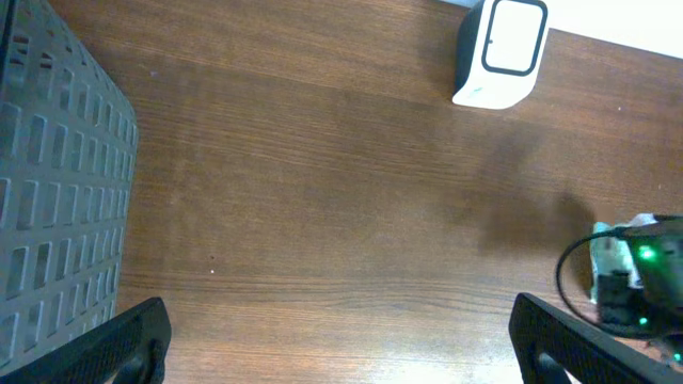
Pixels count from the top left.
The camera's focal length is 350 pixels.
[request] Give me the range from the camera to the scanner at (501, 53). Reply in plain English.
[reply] Estimated at 16.2 inches.
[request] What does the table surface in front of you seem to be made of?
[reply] Brown wood, or wood-look laminate
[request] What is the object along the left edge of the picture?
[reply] It is a grey basket with rows of slots in its side.
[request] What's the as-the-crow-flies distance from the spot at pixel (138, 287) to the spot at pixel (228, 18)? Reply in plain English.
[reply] That's roughly 13.3 inches.
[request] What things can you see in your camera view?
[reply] Grey slotted basket, white device with a dark-outlined panel, dark gripper fingers, black cable, green lights, partly hidden item at right, brown tabletop
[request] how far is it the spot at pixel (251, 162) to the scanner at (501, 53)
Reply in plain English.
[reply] Looks like 12.9 inches.
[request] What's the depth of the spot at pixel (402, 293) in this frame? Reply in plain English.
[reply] I'd say 17.7 inches.
